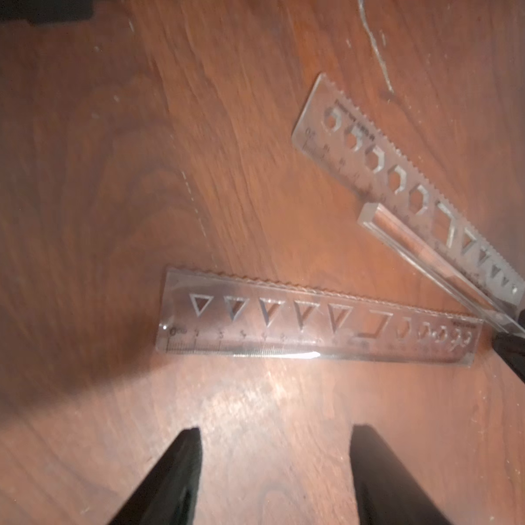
In this camera frame, is the wavy-edged stencil ruler at (225,316) above or below where the gripper is pointing, i.e. should it move up or down? Return JSON.
=> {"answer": "up"}
Determine the axial distance between the fingertips and the wavy-edged stencil ruler at (225,316). Answer in centimetres. Roughly is fine. Return JSON.
=> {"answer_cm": 4}
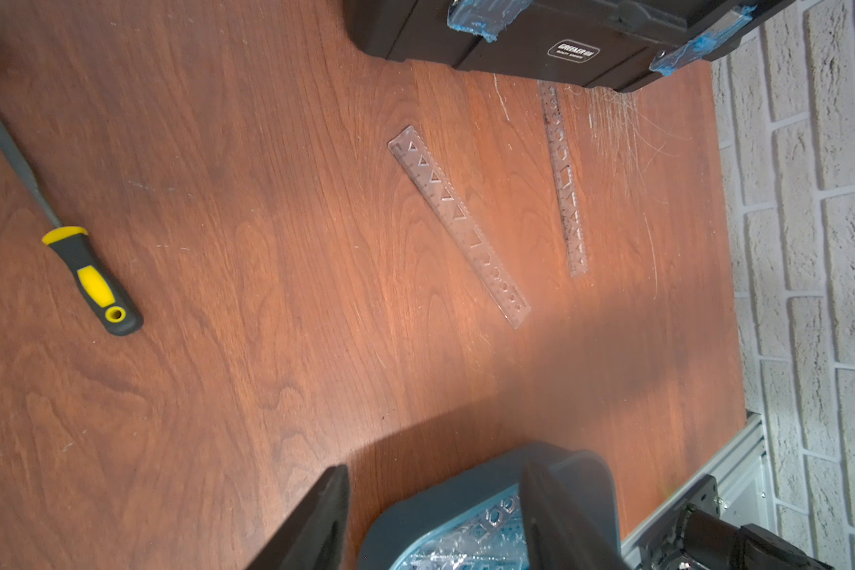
In this camera frame, is the black toolbox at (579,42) above or below where the gripper is pointing, i.e. should it move up or down? Return JSON.
=> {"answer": "up"}
Determine the axial distance between the fingertips and the black toolbox. Answer in centimetres. Roughly is fine. Return JSON.
=> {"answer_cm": 29}
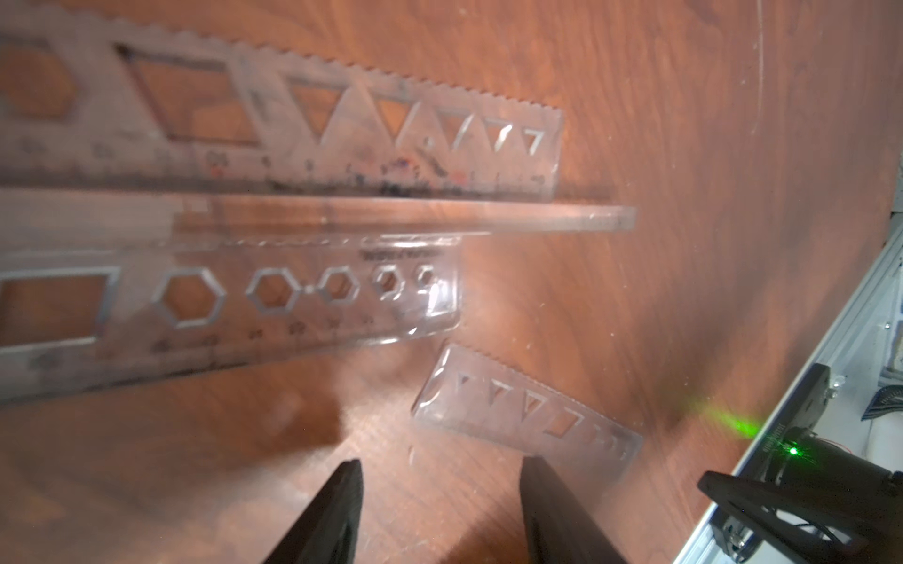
In this camera frame, is the wavy-edged stencil ruler at (139,106) above or below where the gripper is pointing, i.e. should it move up or down? Return JSON.
=> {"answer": "up"}
